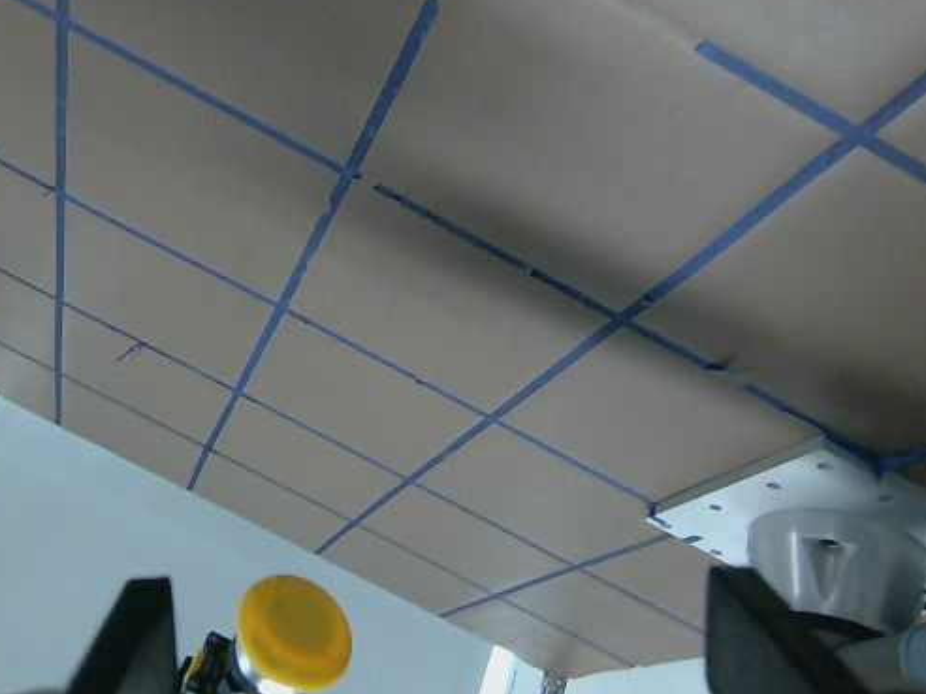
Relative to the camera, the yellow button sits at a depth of 0.351m.
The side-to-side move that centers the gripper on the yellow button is 0.043m left.
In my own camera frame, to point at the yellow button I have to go down.
